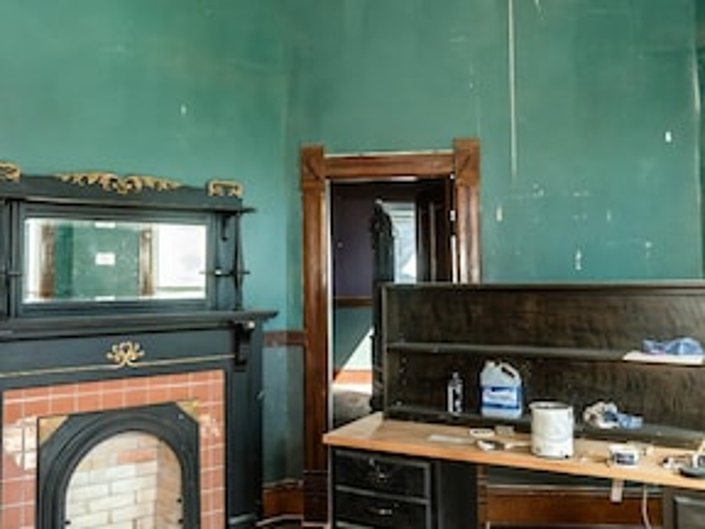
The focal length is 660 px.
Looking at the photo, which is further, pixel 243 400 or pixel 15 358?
pixel 243 400

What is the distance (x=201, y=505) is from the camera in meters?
3.43

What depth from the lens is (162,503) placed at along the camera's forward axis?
11.3 feet

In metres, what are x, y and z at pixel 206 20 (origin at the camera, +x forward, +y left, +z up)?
(3.60, 0.80, 1.34)

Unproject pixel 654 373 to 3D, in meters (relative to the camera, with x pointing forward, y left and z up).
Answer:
(3.19, -1.45, -0.52)

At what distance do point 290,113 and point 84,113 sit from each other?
45.8 inches

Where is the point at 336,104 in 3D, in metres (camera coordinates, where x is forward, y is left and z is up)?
(3.84, 0.10, 0.94)

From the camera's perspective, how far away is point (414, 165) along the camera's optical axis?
3731 millimetres

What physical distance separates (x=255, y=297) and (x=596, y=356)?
6.01ft

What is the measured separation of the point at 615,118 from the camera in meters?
3.63

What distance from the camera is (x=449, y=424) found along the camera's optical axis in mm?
3423

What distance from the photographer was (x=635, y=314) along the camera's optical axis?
319 cm

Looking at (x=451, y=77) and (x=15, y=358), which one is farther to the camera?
(x=451, y=77)

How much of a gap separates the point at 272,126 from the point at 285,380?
1480 millimetres

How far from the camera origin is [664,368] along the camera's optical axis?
10.4 feet

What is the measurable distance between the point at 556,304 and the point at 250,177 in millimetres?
1801

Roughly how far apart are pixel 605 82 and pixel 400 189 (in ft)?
4.73

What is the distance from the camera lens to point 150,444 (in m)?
3.42

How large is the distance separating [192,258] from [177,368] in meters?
0.58

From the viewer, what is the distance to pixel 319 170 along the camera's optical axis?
3805mm
